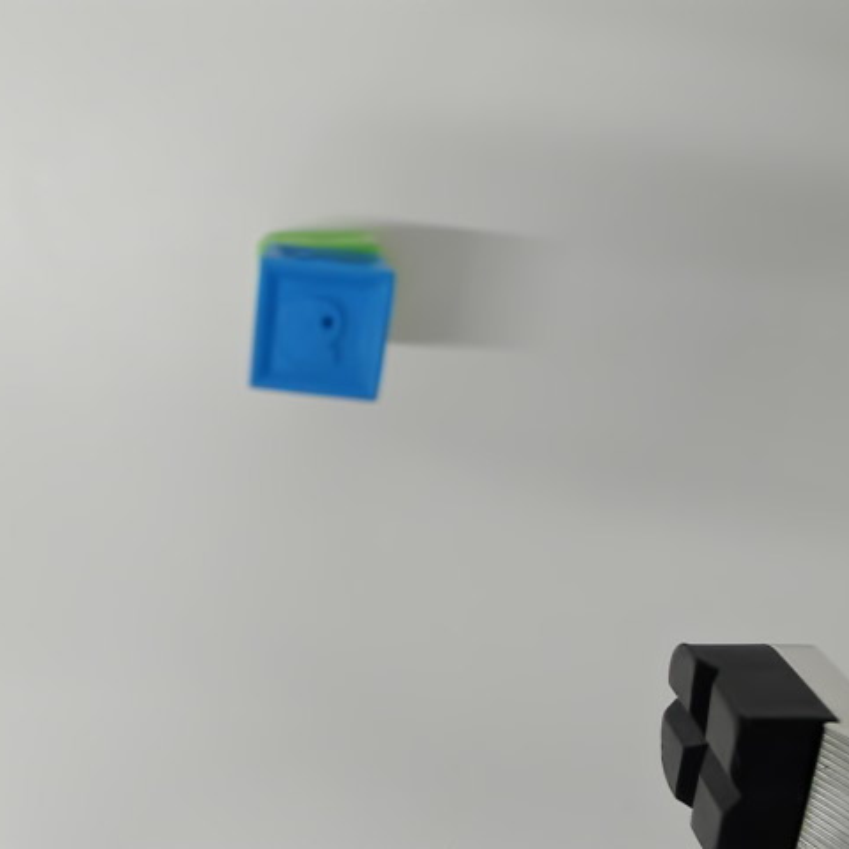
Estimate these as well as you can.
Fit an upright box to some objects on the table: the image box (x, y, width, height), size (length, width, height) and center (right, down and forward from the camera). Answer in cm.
blue and green block: [251, 230, 143, 170]; [6.1, 5.5, 10.3]; [-4.6, -5.6, 40.2] cm

